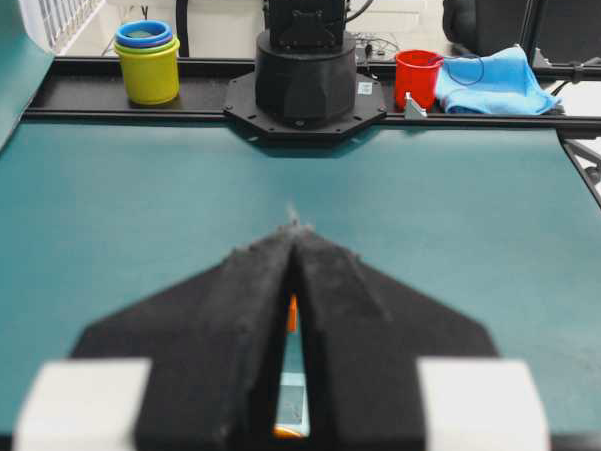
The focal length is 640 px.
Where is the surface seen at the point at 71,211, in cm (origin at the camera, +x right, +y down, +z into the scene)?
(-22.8, -1.4, 62.8)

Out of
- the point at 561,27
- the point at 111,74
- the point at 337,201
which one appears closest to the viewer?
the point at 337,201

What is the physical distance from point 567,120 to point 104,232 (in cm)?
56.9

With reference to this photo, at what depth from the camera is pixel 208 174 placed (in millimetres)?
693

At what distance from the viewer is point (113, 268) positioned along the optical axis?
1.812 feet

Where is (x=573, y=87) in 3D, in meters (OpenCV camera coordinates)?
(0.405, -0.205, 0.946)

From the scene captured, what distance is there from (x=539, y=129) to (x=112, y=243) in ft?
1.746

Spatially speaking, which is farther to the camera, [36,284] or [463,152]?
[463,152]

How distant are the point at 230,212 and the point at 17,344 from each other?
23.5 cm

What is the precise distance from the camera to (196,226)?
60.7 cm

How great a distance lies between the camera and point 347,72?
0.702 m

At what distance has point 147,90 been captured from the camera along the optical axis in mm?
814

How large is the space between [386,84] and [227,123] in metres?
0.238

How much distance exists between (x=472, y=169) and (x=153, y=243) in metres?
0.357

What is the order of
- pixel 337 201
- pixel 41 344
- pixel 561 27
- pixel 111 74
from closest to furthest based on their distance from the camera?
pixel 41 344 → pixel 337 201 → pixel 111 74 → pixel 561 27

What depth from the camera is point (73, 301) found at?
51.5cm

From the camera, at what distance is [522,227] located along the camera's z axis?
24.12 inches

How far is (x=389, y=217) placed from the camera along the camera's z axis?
625 mm

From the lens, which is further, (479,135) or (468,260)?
(479,135)

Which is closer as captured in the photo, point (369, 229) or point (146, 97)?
point (369, 229)

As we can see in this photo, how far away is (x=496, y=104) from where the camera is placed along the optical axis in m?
0.826

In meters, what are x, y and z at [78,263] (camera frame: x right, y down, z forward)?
(-0.196, 0.034, 0.557)

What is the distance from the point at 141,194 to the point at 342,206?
8.18 inches
